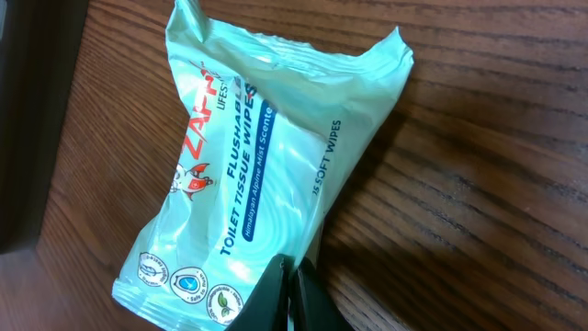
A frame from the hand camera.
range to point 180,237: 4.1 inches
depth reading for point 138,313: 4.6 inches
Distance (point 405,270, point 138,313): 4.0 inches
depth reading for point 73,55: 9.2 inches
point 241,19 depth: 5.4 inches
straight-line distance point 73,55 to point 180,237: 8.6 inches
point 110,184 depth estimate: 8.0 inches
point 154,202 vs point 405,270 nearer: point 405,270
